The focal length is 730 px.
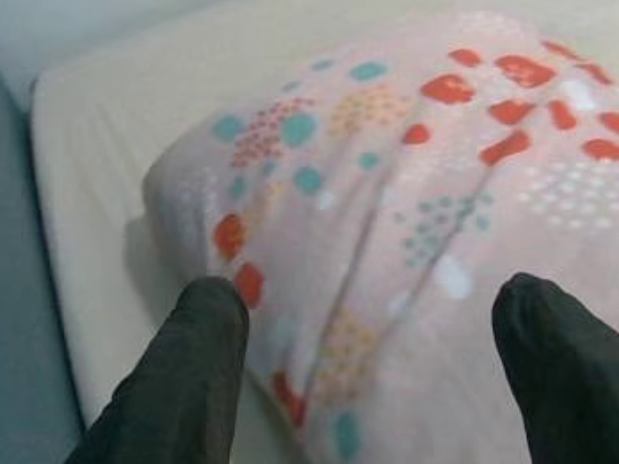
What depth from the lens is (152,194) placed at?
579mm

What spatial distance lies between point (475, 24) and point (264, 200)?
0.22 meters

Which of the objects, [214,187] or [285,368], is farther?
[214,187]

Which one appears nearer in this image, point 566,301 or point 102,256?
point 566,301

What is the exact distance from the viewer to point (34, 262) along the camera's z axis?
2.065 feet

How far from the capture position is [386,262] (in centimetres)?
39.8

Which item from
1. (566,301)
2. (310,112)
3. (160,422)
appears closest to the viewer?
(160,422)

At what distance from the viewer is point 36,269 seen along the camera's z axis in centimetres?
61.6

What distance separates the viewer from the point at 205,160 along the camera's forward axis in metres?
0.53

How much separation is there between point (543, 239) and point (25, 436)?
12.05 inches

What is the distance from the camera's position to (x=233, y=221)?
483mm

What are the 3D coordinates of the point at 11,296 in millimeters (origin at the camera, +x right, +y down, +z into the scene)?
(-209, 45, 502)

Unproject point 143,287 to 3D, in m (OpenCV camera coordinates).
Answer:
(-0.142, 0.047, 0.613)

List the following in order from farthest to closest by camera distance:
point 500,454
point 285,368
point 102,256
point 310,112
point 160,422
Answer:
point 102,256
point 310,112
point 285,368
point 500,454
point 160,422

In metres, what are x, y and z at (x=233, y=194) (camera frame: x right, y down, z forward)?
(-0.052, -0.025, 0.493)

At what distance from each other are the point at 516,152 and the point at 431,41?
6.07 inches

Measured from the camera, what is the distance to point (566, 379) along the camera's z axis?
0.09 m

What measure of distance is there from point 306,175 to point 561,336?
379mm

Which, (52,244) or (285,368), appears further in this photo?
(52,244)

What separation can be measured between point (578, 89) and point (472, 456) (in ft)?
0.83

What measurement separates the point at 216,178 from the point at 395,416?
0.751ft

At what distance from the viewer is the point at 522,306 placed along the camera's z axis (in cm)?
9.9

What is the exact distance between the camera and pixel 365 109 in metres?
0.48
